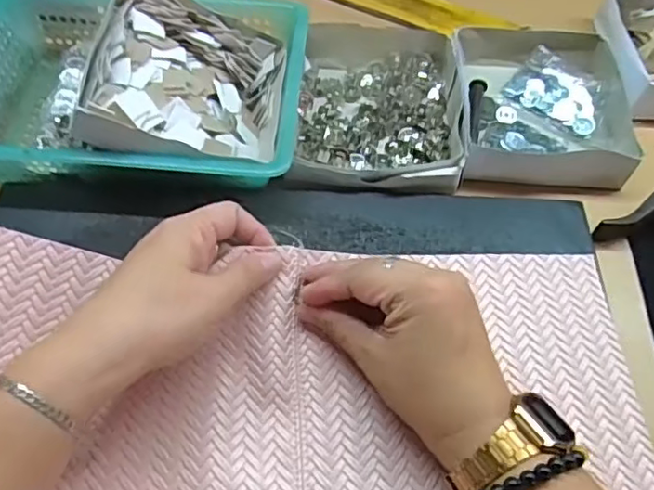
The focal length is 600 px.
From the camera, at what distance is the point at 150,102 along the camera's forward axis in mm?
405

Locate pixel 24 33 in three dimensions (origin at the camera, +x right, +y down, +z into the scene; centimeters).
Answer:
(-24.4, -17.0, 48.2)

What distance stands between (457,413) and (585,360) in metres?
0.115

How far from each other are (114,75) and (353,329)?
239 mm

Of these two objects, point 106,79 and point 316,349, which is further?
point 106,79

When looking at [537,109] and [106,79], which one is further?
[537,109]

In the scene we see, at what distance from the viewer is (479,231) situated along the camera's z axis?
0.407m

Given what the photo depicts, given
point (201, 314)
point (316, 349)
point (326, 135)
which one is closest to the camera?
point (201, 314)

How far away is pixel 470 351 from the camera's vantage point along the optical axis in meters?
0.302

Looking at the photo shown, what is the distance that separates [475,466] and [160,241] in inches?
7.55

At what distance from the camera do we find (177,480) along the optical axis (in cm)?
31.6

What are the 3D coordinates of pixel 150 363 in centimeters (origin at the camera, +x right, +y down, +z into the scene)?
(-8.4, 5.7, 28.7)

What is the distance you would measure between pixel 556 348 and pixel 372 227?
5.48 inches

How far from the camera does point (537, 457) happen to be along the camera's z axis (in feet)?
0.916

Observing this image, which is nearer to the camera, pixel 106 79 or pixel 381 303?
pixel 381 303

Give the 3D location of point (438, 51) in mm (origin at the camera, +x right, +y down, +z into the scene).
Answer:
(92, -160, 494)

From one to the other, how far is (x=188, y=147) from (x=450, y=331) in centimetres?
21.4

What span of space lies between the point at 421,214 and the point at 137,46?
23.2 centimetres

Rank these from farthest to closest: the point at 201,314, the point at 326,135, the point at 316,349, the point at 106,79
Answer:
the point at 326,135
the point at 106,79
the point at 316,349
the point at 201,314

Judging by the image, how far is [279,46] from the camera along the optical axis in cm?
47.4

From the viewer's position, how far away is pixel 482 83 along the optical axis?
1.626ft

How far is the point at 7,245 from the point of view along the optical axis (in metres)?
0.333

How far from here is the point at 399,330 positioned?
30.3 cm
